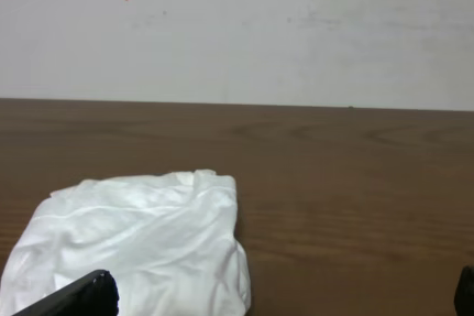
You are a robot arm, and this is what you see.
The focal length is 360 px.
Depth to the white cloth @ <143, 227>, please. (in mm) Format: JSON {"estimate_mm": 287}
Left or right of the gripper: the white cloth @ <143, 227>? Format: JSON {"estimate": "left"}
